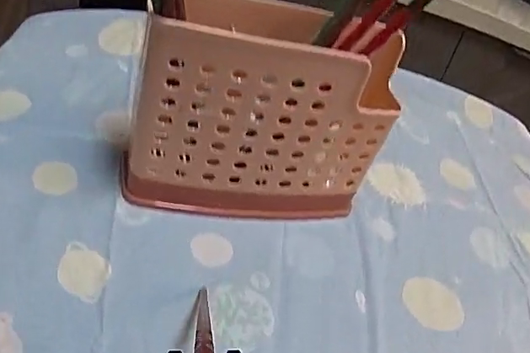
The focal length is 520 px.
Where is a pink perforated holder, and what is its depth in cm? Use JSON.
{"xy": [255, 122], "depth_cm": 32.5}
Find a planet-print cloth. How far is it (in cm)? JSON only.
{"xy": [22, 305], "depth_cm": 29.5}
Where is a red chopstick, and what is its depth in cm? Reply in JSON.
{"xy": [414, 8], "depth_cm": 27.4}
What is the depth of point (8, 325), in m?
0.283
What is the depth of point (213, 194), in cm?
37.1
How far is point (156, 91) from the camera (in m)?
0.308
